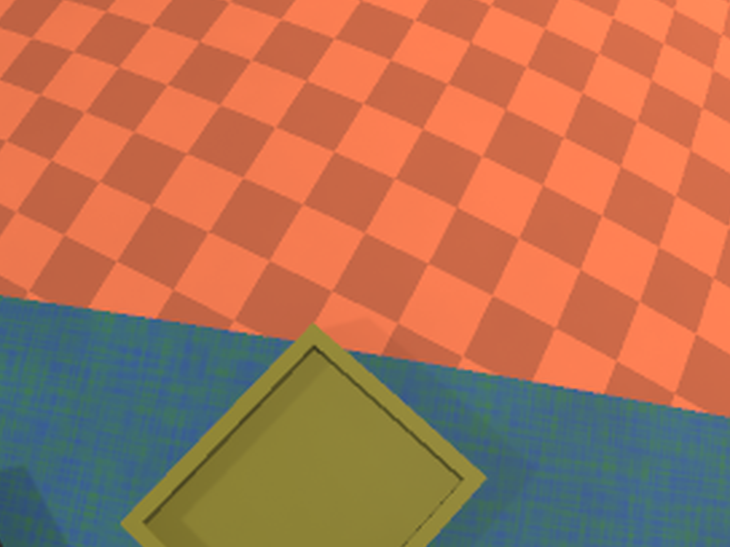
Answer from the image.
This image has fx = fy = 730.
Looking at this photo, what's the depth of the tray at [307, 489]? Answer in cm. About 27.2 cm
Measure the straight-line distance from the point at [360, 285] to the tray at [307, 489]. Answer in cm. About 8.8 cm
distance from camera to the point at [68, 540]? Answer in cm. About 26.2 cm
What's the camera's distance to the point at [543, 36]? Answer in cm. About 36.2 cm
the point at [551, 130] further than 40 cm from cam No
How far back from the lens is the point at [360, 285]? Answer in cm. About 30.7 cm
